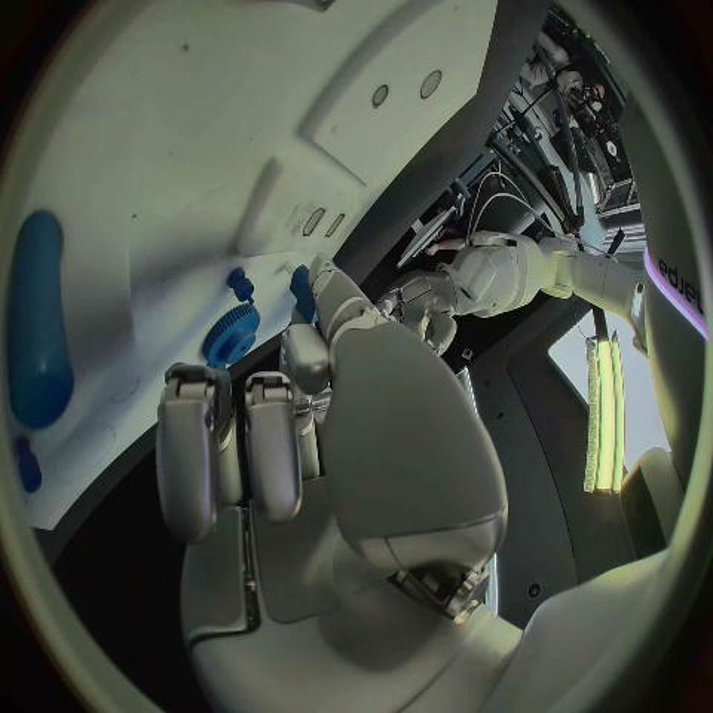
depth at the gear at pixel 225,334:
14.7 cm.
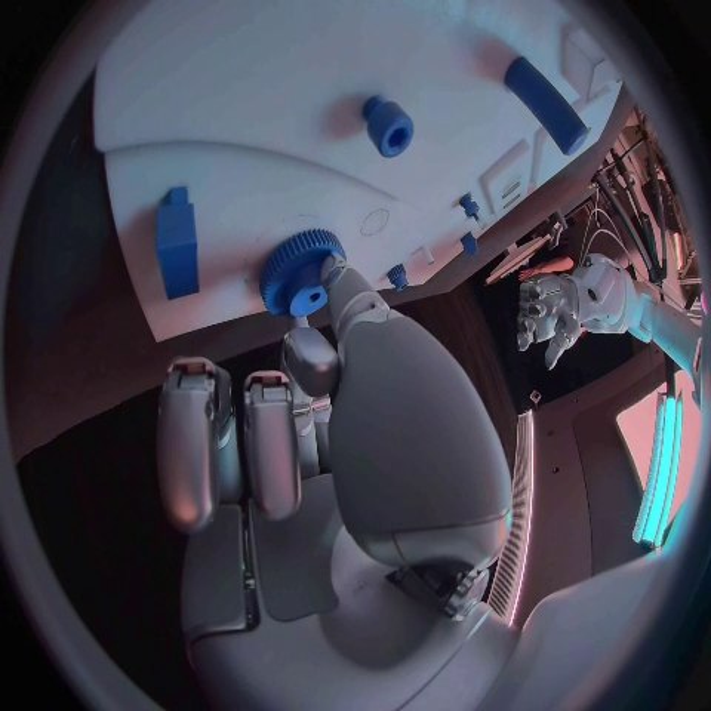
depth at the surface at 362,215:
11.5 cm.
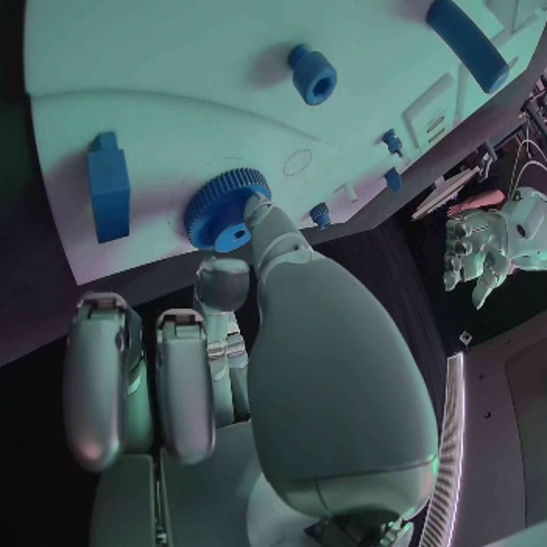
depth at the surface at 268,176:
13.9 cm.
